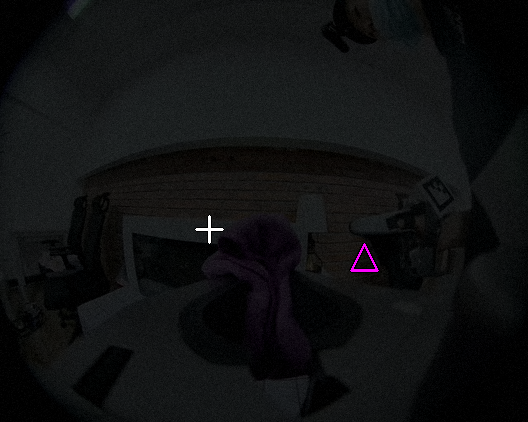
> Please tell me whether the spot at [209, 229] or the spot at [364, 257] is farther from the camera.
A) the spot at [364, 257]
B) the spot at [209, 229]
A
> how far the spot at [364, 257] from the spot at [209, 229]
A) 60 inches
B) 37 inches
B
